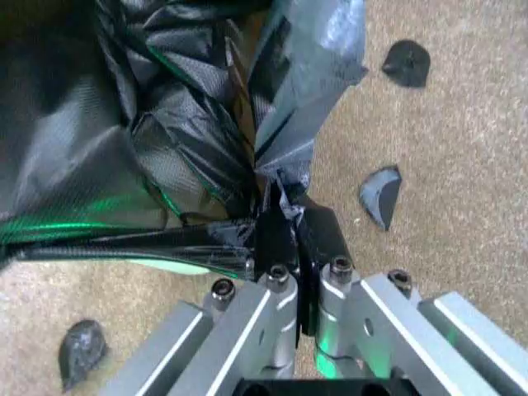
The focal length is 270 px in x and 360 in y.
- Does the small black shred @ [407, 62] measure wider than 3.2 cm across? Write 1 for yes and 0 for no.
- 1
- What's the z-distance of the small black shred @ [407, 62] from the camera?
- The range from the camera to the small black shred @ [407, 62] is 38.8 cm.
